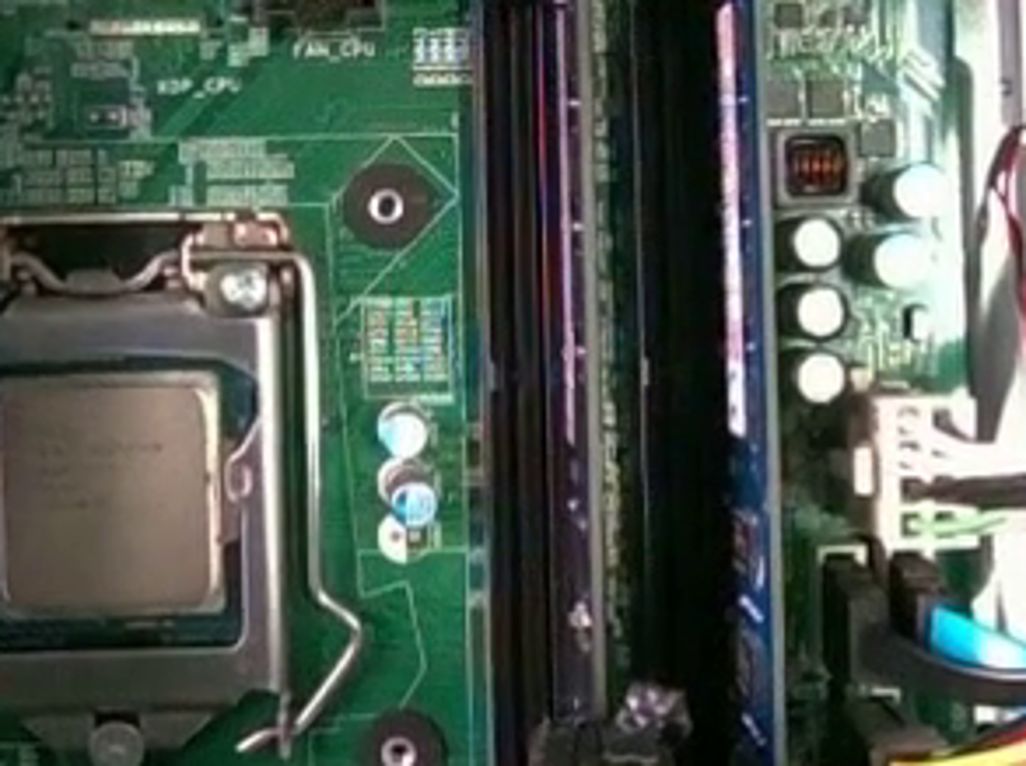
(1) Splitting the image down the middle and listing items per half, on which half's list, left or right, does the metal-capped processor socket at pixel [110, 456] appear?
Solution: left
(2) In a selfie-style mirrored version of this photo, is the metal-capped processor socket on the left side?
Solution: no
